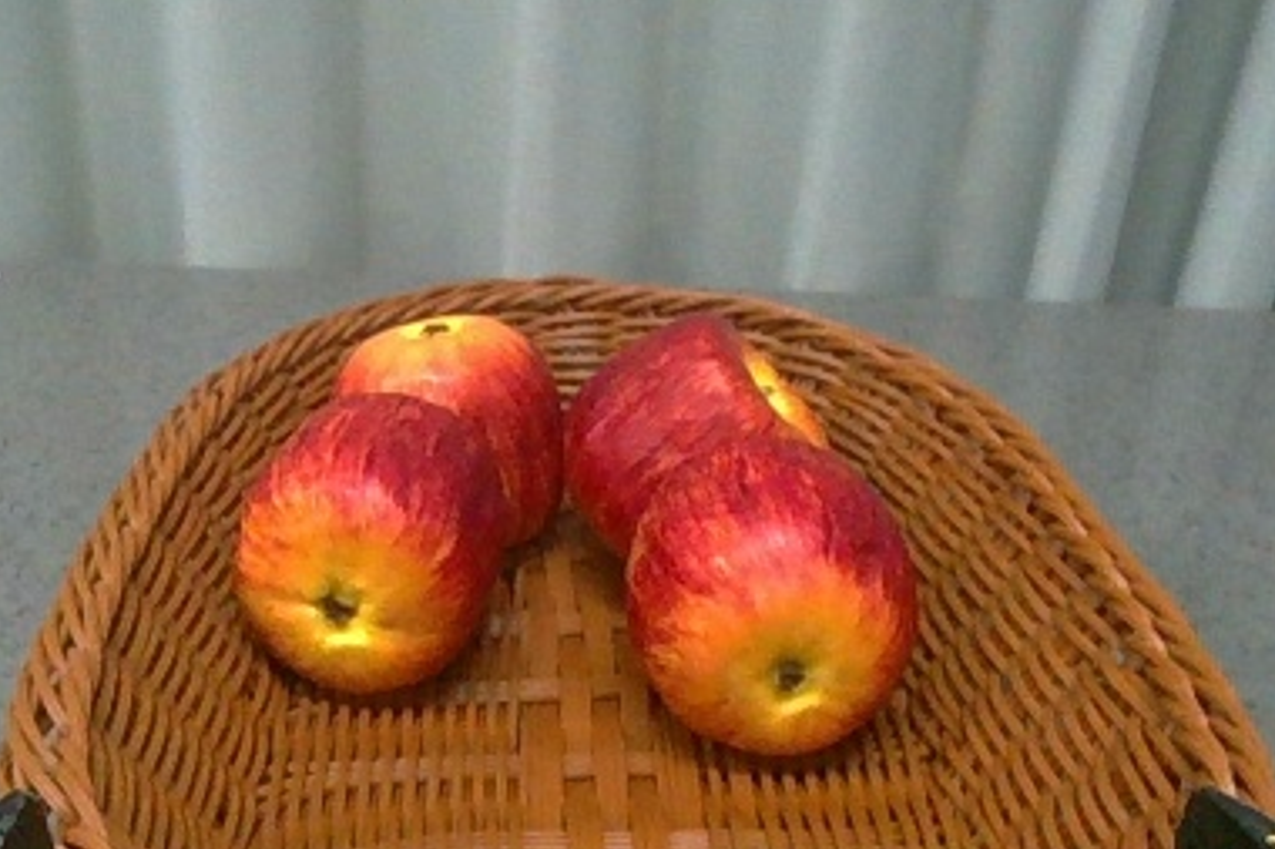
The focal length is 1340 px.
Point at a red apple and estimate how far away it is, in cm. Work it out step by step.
Pixel: (374, 515)
Opposite edges: (322, 685), (418, 399)
Apparent size = √((418 − 322)² + (685 − 399)²) = 302 px
Actual size ≈ 7.3 cm
Depth = focal length × actual size ÷ apparent size = 1340 × 7.3 ÷ 302 = 32.4 cm
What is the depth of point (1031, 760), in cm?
28.4
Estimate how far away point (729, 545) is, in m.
0.289
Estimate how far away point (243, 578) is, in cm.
31.6
